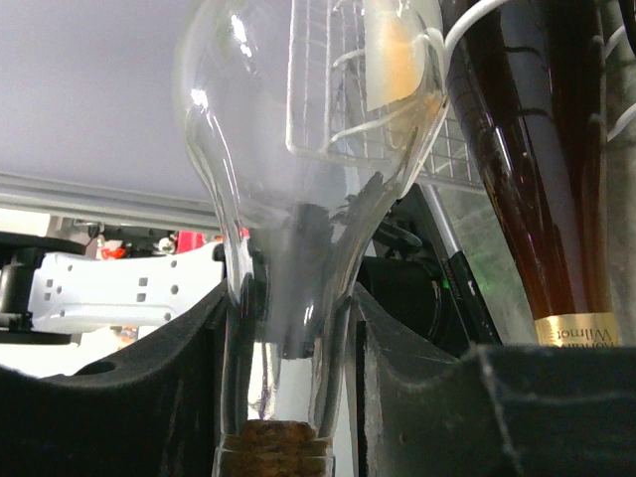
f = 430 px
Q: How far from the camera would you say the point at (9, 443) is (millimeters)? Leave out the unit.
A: 37
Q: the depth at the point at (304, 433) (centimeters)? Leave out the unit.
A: 11
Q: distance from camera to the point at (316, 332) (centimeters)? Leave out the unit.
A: 12
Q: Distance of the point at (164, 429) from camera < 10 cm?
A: yes
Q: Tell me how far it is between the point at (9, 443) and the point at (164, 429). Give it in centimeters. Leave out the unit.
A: 3
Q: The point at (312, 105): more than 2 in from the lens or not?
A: yes
